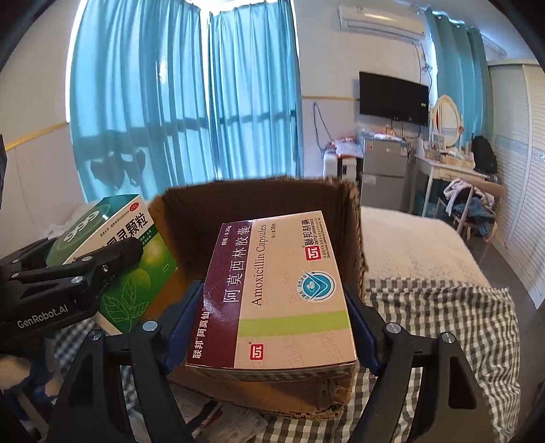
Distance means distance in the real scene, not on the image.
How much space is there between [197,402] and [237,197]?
0.832 feet

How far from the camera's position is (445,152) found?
4.462ft

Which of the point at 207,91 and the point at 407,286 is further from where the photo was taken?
the point at 207,91

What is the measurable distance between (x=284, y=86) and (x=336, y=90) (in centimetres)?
50.7

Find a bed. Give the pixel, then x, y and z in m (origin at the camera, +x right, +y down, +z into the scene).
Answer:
(426, 239), at (0.331, 0.021, 0.365)

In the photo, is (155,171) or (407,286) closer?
(407,286)

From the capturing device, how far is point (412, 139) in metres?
1.556

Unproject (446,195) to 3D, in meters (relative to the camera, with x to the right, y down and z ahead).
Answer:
(1.338, -0.261, 1.194)

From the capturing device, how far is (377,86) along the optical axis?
1.380 metres

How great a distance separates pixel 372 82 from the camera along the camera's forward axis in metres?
1.380

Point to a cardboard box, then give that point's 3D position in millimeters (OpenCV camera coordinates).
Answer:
[259, 194], at (-15, -40, 241)

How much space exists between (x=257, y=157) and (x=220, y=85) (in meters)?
0.901

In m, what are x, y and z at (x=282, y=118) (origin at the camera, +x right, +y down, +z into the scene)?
(0.099, -1.092, 1.883)

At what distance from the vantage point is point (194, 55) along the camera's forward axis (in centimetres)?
137.1

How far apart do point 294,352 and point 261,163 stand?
221.3cm

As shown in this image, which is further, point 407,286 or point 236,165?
point 236,165

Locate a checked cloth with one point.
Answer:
(443,324)

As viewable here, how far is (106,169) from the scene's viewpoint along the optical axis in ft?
2.861

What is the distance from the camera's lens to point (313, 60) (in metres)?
1.453

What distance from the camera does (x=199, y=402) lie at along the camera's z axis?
167 millimetres
